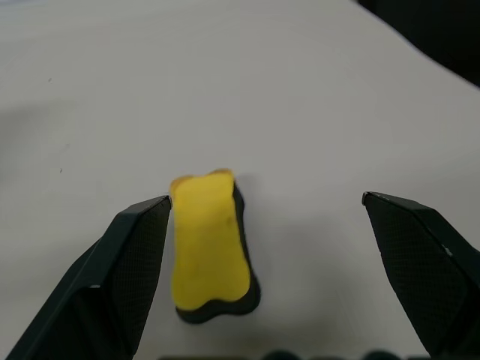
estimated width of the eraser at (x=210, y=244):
3.3 centimetres
